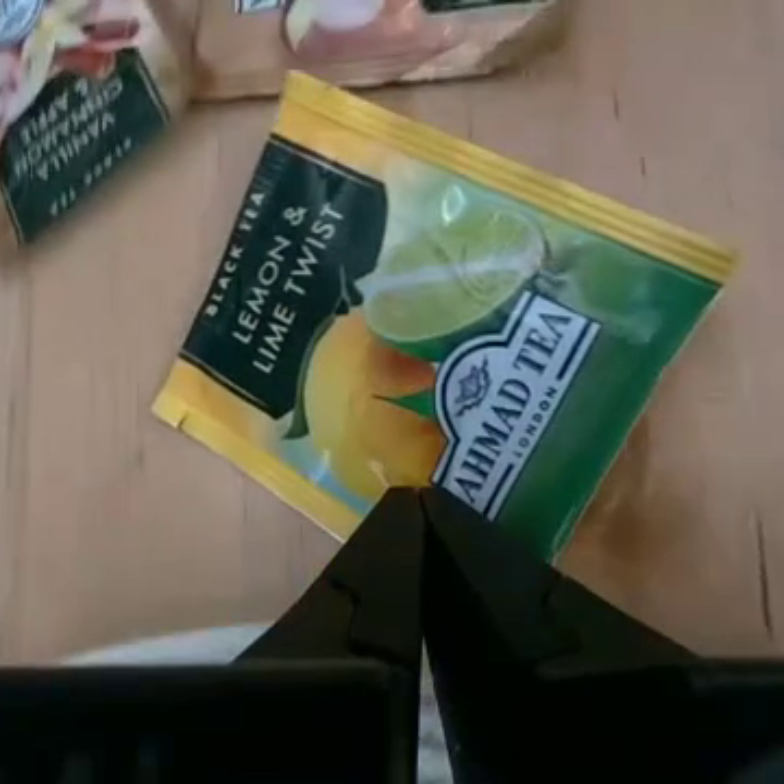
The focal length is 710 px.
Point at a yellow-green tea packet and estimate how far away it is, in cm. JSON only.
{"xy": [451, 312], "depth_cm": 10.0}
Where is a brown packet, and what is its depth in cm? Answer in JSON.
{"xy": [360, 42], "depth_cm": 11.7}
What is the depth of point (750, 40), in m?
0.10
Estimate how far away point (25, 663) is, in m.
0.12
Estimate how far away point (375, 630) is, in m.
0.06
